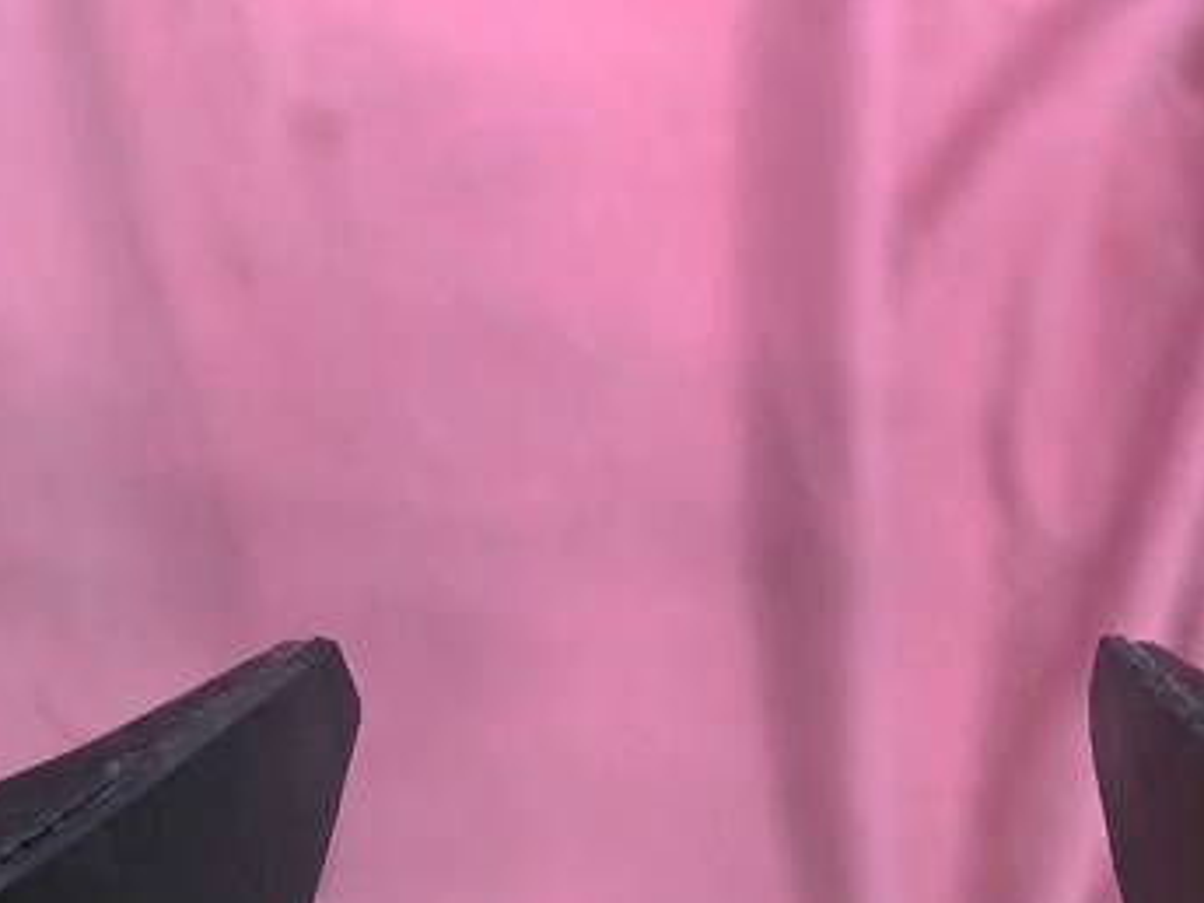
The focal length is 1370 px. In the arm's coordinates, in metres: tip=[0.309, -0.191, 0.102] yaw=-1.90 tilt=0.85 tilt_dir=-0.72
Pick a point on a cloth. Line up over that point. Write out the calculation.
Cloth: at (712, 211)
Going straight down, the gripper lands at: (524, 558)
Error right in the image ≈ 0.033 m
Error up in the image ≈ 0.058 m
Image right, in the arm's axes = (cos(yaw), sin(yaw)) = (cos(-1.90), sin(-1.90)) = (-0.323, -0.946)
Image up, in the arm's axes = (-sin(yaw), cos(yaw)) = (0.946, -0.323)
Move = error right × image right + error up × image up = 0.033 × (-0.323, -0.946) + 0.058 × (0.946, -0.323) = (0.044, -0.050) m
Goal = tip + move = (0.309, -0.191) + (0.044, -0.050) = (0.353, -0.241) m
Length of the move = √(0.044² + (-0.050)²) = 0.067 m
Lined up before moving (within 0.02 m)? 0.067 ≥ 0.02, so no
